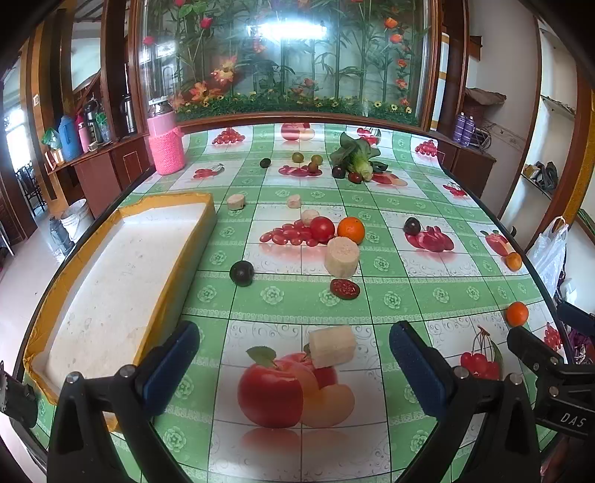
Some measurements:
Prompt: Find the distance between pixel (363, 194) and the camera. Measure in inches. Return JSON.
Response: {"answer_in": 14.8}

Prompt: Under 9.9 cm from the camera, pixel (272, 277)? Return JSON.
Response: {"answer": false}

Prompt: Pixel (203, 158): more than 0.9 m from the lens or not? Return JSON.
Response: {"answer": false}

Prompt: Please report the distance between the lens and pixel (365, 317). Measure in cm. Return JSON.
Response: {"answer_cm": 20.5}

